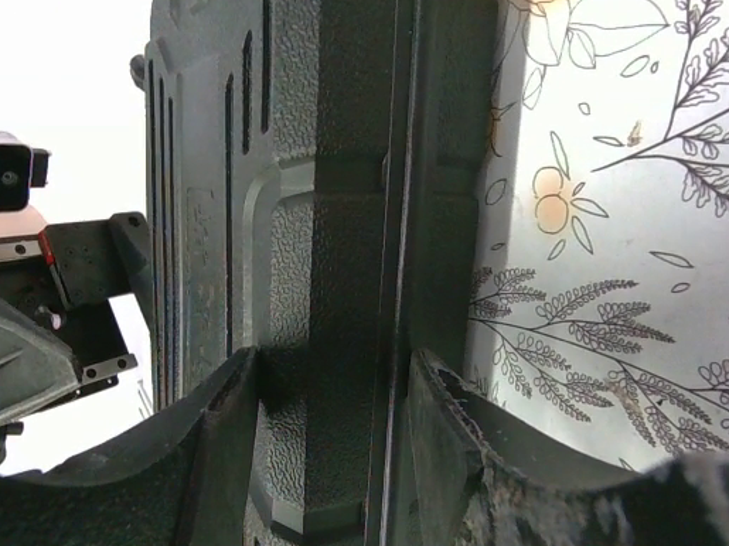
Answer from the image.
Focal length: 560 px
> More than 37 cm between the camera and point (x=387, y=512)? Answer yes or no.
no
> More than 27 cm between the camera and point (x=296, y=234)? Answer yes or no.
no
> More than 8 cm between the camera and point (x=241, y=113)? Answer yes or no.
yes
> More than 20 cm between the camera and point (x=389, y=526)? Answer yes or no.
no
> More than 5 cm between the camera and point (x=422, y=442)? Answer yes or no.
yes
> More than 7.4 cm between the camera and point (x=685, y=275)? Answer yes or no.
yes
